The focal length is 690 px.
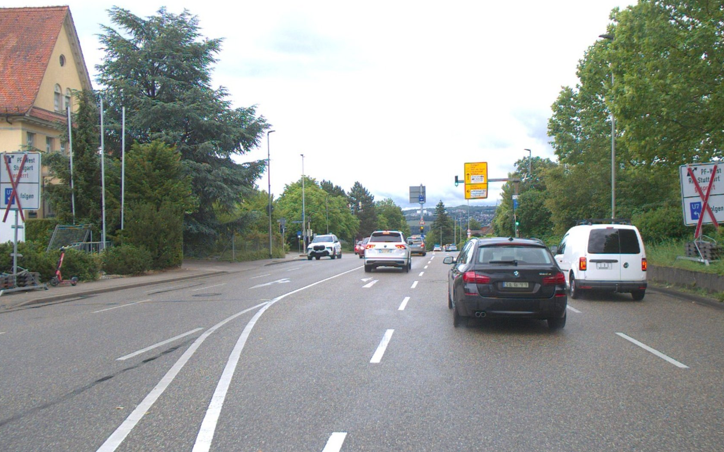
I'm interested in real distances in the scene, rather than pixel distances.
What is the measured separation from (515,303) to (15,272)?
658 inches

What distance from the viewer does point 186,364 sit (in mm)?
8381

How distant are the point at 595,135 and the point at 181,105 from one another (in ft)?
74.0

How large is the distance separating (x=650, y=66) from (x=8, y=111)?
3845 centimetres

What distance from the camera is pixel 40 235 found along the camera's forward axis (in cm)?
3405

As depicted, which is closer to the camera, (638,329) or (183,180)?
(638,329)

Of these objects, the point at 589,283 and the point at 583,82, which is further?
the point at 583,82

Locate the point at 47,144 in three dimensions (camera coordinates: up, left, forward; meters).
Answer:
(5.11, 20.76, 46.49)

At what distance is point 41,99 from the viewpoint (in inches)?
1809

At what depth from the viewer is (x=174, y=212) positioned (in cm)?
3167

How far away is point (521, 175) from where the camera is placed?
61196 mm

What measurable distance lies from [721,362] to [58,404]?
24.3ft

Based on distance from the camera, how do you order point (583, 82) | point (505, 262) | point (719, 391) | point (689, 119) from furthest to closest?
point (583, 82) → point (689, 119) → point (505, 262) → point (719, 391)

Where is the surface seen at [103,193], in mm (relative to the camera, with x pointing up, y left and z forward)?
(1443, 11906, 32319)

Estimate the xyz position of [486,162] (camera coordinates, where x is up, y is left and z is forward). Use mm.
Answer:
(5206, -10569, 58636)

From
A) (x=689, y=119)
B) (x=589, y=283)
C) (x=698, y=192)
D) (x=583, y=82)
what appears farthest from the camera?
(x=583, y=82)

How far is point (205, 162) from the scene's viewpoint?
42425 millimetres

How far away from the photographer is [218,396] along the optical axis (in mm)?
6741

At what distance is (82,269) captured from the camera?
82.0 feet

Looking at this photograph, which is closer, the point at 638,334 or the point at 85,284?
the point at 638,334

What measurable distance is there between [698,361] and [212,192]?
34.5 meters

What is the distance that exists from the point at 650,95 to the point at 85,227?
2438 centimetres

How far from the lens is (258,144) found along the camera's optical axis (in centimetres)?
4456
